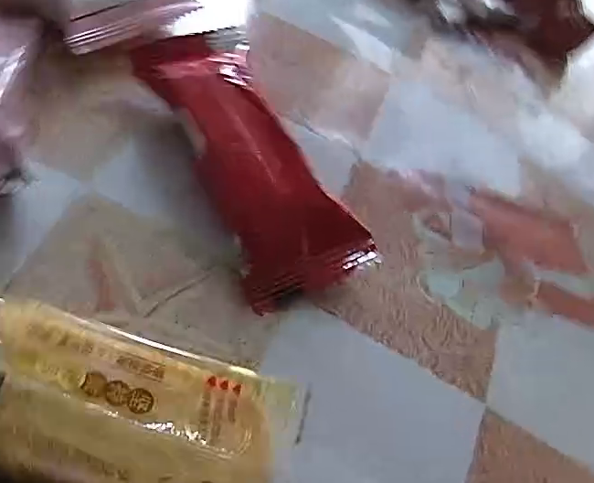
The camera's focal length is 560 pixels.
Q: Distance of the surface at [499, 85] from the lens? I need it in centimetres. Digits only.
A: 26.8
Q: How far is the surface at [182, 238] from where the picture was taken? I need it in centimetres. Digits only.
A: 15.1
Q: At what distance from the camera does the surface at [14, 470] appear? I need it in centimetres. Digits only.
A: 9.3
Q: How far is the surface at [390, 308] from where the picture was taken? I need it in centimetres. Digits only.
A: 16.3
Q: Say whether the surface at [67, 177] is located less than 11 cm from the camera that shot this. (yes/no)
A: no
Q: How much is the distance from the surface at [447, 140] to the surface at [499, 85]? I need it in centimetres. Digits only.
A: 7.6
